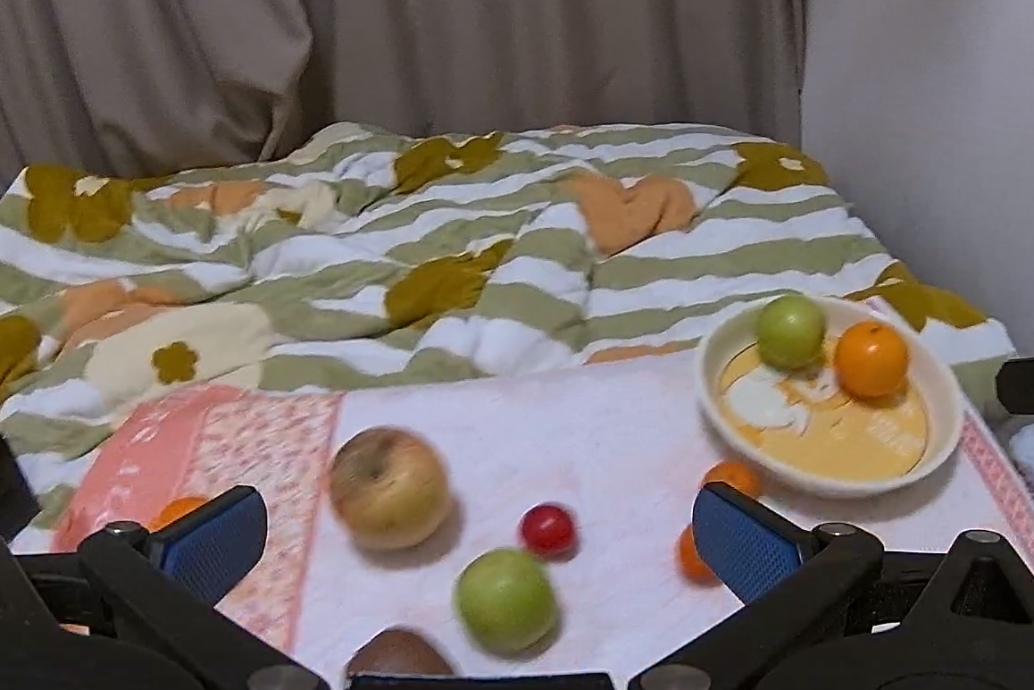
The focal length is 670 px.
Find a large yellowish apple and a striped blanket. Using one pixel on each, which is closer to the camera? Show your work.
Large yellowish apple: at (388, 476), depth ~ 36.0 cm
Striped blanket: at (369, 259), depth ~ 99.4 cm
Comparison: 36.0 < 99.4
Closer: large yellowish apple
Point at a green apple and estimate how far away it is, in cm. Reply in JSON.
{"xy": [507, 606], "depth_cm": 30.8}
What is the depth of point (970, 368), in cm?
56.9
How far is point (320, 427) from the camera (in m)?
0.478
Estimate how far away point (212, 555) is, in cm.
11.8
